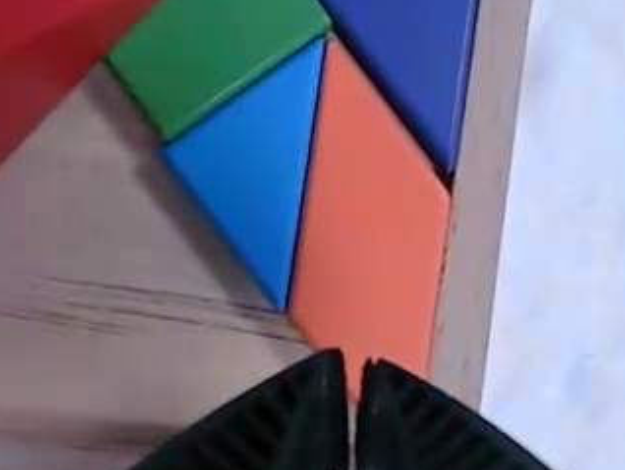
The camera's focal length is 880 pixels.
Input: How far into the scene is the spot at pixel (140,225), counting from the camera?
[a] 156 millimeters
[b] 230 millimeters
Output: [a] 156 millimeters
Input: Estimate how far from the lens the spot at pixel (474,404) is.
[a] 150 millimeters
[b] 86 millimeters
[c] 49 millimeters
Output: [a] 150 millimeters
Input: Please report the distance between the lens and the spot at pixel (549,305).
[a] 159 millimeters
[b] 81 millimeters
Output: [a] 159 millimeters
Input: Range to the spot at pixel (177,99)?
[a] 315 millimeters
[b] 670 millimeters
[c] 148 millimeters
[d] 1424 millimeters
Output: [c] 148 millimeters
